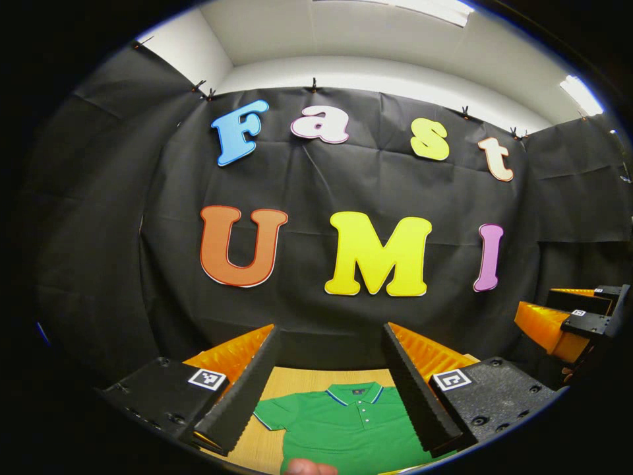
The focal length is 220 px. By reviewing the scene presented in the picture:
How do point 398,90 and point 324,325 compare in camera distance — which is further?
point 398,90

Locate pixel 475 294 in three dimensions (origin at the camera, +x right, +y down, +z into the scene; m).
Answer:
(0.571, 0.236, 0.582)

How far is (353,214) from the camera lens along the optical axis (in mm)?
647

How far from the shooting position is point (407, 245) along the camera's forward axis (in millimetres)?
628

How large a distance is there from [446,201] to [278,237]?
601 millimetres

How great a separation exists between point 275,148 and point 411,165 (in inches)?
19.91

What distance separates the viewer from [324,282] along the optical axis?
24.88 inches

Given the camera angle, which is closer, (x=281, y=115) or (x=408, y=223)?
(x=408, y=223)

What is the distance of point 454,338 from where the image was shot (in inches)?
22.65

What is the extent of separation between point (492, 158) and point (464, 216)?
15.54 inches

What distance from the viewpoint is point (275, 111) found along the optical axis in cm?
73.4

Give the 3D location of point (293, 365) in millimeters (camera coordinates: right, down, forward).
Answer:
(-93, 498, 605)

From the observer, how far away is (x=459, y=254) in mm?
611

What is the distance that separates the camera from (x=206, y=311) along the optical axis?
618mm

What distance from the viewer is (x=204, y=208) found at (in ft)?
2.180

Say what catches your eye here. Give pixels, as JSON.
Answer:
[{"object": "green shirt", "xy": [347, 425]}]

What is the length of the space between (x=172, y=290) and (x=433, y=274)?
0.918 meters
